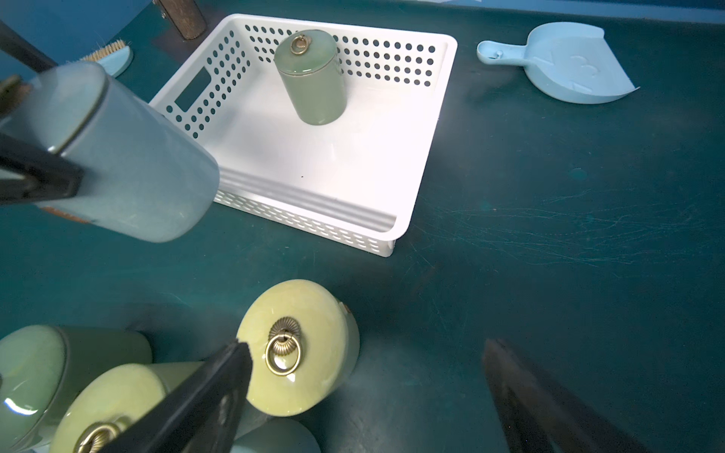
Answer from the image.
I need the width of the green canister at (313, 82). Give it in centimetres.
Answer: 7.4 centimetres
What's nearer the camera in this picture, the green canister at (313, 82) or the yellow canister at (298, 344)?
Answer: the yellow canister
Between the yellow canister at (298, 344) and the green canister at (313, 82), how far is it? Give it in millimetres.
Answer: 279 millimetres
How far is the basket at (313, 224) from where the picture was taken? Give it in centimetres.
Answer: 26.4 centimetres
